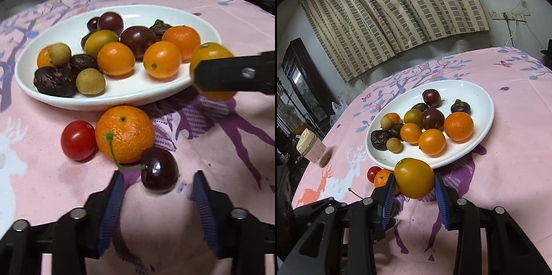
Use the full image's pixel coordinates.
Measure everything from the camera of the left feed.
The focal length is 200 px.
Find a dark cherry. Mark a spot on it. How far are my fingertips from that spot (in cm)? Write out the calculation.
Where the fingertips would meet: pixel (157, 179), depth ≈ 13.1 cm
Dark cherry: pixel (160, 170), depth ≈ 12.5 cm
Forward = object depth - fingertip depth = 12.5 - 13.1 = -0.6 cm
Right of the fingertips ≈ 0.2 cm
Down from the fingertips ≈ -0.7 cm
Straight-line distance = sqrt(forward^2 + right^2 + down^2) = sqrt((-0.6)^2 + 0.2^2 + (-0.7)^2) = 0.9 cm
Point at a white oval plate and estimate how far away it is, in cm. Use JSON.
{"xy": [70, 104], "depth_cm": 14.0}
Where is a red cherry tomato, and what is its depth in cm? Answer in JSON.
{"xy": [78, 140], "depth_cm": 13.7}
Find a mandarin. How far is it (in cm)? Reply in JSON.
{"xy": [125, 133], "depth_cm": 13.3}
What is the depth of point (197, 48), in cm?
12.2
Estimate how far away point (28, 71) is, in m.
0.195
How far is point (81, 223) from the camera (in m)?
0.071
